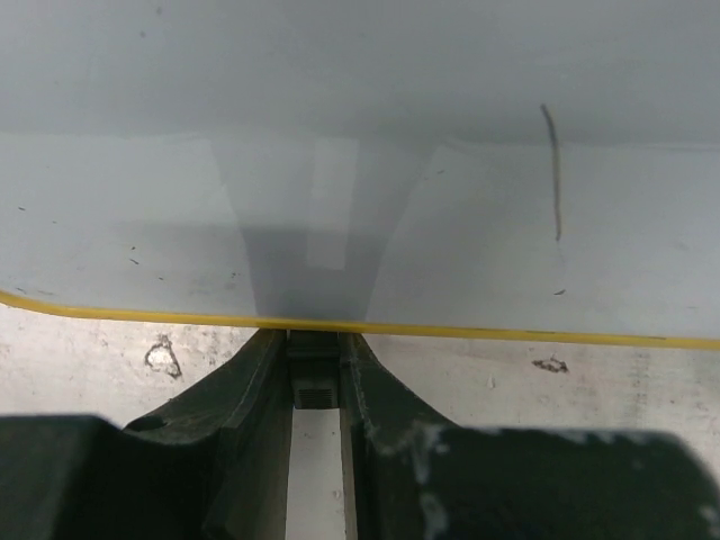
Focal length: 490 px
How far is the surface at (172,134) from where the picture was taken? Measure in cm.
5.7cm
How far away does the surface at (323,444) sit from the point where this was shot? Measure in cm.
15.4cm
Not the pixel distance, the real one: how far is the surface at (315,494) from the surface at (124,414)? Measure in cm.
6.7cm
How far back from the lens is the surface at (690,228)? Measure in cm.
7.5cm
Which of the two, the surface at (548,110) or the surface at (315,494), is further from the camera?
the surface at (315,494)
